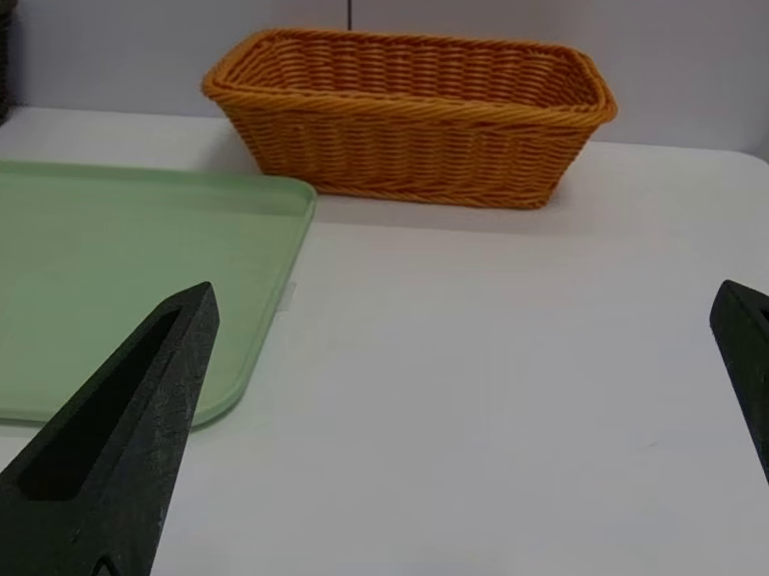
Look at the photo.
Q: How long is the orange basket, measured along its longest visible side? Use centimetres.
A: ~25.8 centimeters.
